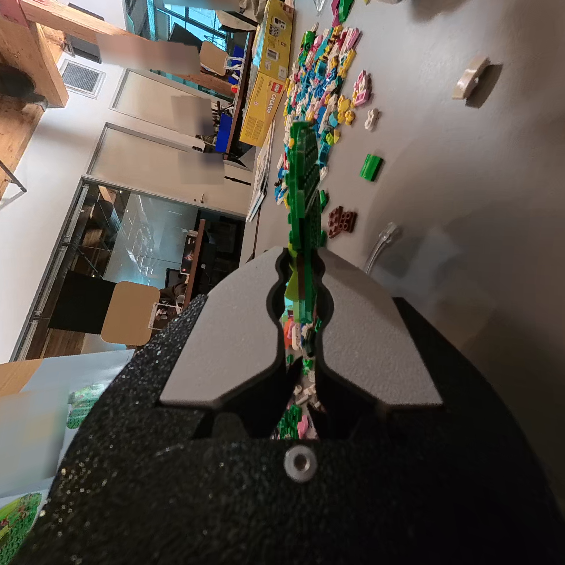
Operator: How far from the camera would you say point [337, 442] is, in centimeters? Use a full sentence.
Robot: From the viewpoint of this photo, point [337, 442] is 5 centimeters away.
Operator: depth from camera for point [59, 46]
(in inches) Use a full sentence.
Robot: The range from the camera to point [59, 46] is 160 inches.
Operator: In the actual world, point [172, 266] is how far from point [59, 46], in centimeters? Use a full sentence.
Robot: The estimated distance from point [59, 46] to point [172, 266] is 365 centimeters.
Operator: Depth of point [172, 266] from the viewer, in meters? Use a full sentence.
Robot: Point [172, 266] lies at roughly 3.96 meters from the camera.
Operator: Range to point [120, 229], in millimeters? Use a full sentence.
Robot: From the lens, point [120, 229] is about 3865 millimeters away.
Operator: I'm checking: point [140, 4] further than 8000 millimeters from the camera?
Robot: No.
